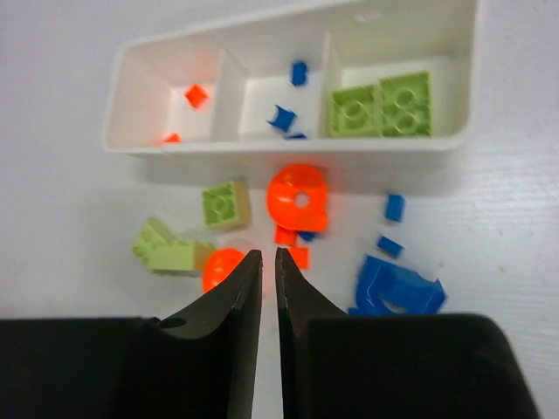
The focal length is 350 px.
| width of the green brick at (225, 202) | 36 mm |
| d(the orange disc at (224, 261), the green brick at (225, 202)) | 152 mm |
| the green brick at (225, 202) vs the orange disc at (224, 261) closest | the orange disc |
